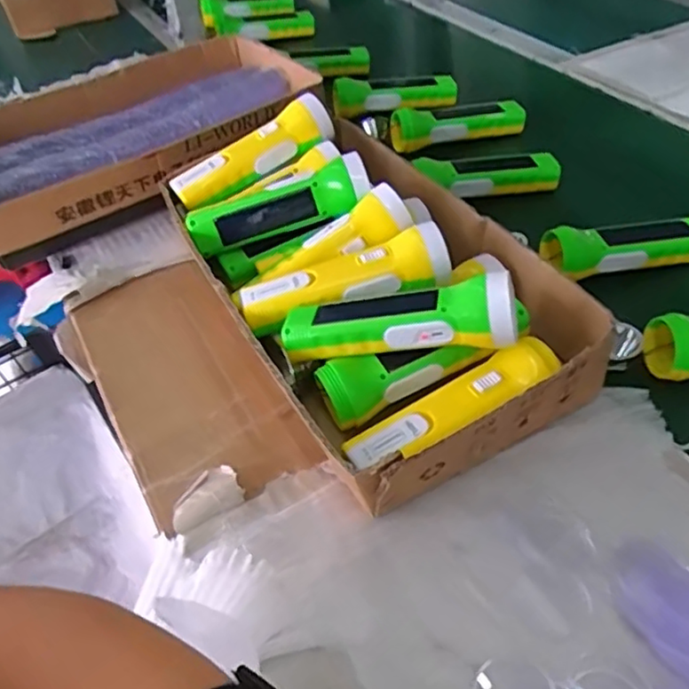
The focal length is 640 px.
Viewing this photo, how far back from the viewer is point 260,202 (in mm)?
577

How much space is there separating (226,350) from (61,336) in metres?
0.177

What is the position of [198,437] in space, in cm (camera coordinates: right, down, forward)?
(-11.3, 7.2, 49.6)

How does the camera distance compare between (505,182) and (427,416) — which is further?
(505,182)

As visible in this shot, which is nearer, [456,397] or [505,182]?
[456,397]

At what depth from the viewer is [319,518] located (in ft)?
1.436

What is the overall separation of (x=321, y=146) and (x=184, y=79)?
30.5 centimetres

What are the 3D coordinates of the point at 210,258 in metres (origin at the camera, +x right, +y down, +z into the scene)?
(-0.124, -0.079, 0.592)

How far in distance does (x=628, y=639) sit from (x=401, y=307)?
0.247 meters

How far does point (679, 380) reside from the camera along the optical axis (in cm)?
49.2

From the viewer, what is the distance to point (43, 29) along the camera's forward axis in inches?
41.66

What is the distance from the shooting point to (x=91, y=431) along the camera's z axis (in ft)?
3.513

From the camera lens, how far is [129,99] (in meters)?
0.789

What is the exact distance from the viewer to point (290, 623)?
0.381 m

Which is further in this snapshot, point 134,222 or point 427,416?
point 134,222

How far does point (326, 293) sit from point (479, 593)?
24.0cm

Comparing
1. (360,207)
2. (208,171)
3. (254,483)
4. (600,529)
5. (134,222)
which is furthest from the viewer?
(134,222)

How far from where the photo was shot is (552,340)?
49.7cm

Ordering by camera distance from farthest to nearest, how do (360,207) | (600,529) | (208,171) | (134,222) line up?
(134,222) → (208,171) → (360,207) → (600,529)

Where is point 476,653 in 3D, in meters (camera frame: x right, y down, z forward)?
(0.077, 0.179, 0.372)

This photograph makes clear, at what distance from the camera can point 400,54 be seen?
1273 millimetres

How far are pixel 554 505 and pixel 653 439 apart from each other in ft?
0.304

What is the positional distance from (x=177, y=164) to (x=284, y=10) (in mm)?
545
